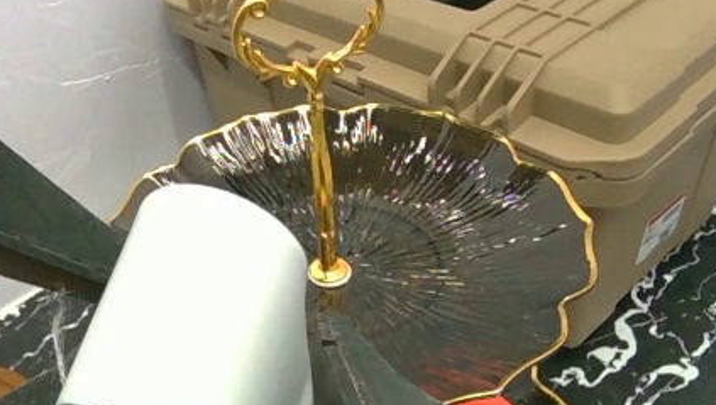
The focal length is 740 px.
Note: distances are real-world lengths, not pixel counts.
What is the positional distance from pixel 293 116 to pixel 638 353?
346mm

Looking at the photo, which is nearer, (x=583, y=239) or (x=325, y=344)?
(x=325, y=344)

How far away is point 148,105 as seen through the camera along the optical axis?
703 mm

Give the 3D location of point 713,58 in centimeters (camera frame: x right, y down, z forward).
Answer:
(20.4, -8.3, 45.8)

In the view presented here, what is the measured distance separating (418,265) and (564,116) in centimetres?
18.5

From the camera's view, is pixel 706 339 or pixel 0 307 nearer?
pixel 706 339

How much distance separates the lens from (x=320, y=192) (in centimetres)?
25.4

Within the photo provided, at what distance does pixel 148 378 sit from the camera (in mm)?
90

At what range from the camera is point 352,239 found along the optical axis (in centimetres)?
28.8

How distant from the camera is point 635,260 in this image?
1.763 feet

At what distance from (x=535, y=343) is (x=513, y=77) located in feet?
0.786

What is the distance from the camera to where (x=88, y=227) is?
0.139m

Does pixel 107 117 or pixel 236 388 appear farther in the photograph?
pixel 107 117

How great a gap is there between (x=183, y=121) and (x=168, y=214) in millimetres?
657

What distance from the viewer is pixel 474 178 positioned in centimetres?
29.6

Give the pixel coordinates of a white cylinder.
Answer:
(198, 312)

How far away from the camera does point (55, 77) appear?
2.031ft

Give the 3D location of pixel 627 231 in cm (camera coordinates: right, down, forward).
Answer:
(16.8, 1.9, 48.8)
